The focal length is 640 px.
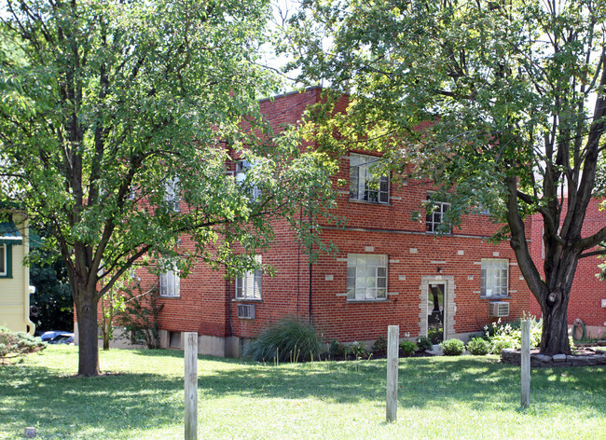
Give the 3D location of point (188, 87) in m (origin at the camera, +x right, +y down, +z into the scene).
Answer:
(-2.08, -2.42, 11.60)

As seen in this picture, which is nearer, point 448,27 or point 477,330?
point 448,27

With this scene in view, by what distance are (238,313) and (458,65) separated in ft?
32.9

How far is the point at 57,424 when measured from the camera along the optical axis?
7.57 m

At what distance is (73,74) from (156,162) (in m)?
2.21

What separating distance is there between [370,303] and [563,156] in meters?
7.58

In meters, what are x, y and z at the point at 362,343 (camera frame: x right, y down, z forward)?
(1.77, 3.69, 18.98)

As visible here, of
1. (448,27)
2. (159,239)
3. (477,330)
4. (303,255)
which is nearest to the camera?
(159,239)

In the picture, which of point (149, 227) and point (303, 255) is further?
point (303, 255)

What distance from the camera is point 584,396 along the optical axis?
10383 millimetres

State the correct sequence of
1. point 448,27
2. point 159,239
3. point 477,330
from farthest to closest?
point 477,330, point 448,27, point 159,239

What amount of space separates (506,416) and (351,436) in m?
2.56

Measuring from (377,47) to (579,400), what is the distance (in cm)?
799

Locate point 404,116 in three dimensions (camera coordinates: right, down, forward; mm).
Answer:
(2107, -2166, 13242)

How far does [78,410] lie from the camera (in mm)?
8617

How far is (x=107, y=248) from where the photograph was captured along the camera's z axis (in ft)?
45.0

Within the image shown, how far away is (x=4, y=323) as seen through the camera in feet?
65.8

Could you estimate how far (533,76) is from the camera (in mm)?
13891

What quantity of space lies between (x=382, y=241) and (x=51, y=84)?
12.9 meters

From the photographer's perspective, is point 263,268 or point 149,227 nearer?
point 149,227

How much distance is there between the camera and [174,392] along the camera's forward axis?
34.0 feet

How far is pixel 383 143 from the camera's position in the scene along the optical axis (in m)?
16.6

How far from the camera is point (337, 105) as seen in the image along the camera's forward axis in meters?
19.1
